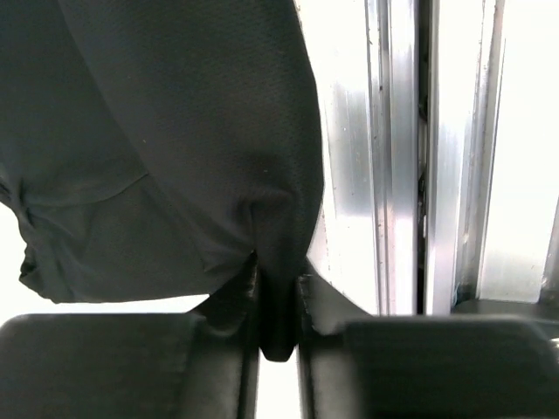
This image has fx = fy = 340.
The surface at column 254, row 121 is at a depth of 4.4 in.
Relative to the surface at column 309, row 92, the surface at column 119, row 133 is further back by 2.1 in.
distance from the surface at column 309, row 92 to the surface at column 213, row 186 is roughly 2.1 in
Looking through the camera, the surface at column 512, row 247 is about 5.0 in away.
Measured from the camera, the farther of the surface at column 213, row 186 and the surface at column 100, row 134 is the surface at column 100, row 134.
